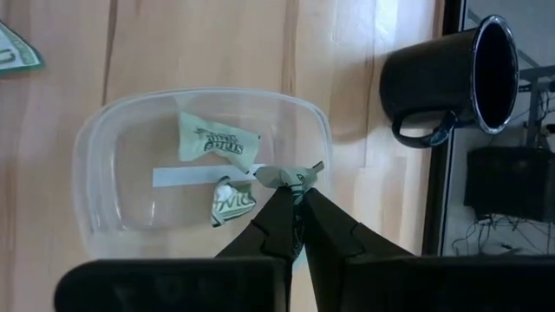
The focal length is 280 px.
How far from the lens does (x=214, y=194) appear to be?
0.640 ft

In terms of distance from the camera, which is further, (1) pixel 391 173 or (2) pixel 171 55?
(1) pixel 391 173

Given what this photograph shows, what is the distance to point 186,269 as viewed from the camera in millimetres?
35

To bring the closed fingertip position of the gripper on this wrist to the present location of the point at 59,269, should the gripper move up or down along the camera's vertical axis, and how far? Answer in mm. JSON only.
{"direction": "down", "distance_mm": 44}

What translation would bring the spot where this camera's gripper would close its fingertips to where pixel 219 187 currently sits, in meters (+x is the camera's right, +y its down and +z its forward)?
(-0.049, 0.004, 0.086)

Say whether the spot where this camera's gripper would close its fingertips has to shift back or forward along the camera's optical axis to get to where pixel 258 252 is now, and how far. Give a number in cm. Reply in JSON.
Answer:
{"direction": "back", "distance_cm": 4.9}

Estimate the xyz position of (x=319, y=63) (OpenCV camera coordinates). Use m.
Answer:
(0.038, -0.080, 0.245)

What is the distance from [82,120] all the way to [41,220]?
0.187 ft

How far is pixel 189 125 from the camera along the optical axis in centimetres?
18.7

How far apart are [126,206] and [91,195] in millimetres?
20

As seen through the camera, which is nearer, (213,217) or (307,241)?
(307,241)

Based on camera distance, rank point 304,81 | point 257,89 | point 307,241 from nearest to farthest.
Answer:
point 307,241 < point 257,89 < point 304,81

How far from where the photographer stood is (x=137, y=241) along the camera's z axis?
175mm

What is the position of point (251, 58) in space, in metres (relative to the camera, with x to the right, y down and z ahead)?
(-0.018, -0.072, 0.208)

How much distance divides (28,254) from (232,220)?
0.116 metres

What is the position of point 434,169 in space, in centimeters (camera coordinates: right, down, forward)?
(20.1, 1.8, 35.5)

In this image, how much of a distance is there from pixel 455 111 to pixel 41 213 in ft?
0.988

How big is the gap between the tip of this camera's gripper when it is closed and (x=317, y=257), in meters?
0.030

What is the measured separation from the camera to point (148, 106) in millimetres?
172

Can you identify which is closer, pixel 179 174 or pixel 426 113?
pixel 179 174

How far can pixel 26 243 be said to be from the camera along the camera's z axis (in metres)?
0.145

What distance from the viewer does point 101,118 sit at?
0.159 meters

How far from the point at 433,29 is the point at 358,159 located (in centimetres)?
20.0

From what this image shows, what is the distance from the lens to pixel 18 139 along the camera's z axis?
14.0 centimetres

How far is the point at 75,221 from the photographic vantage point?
6.15 inches

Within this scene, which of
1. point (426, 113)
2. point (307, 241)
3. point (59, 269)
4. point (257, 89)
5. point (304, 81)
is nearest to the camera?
point (307, 241)

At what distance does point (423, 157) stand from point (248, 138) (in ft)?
0.807
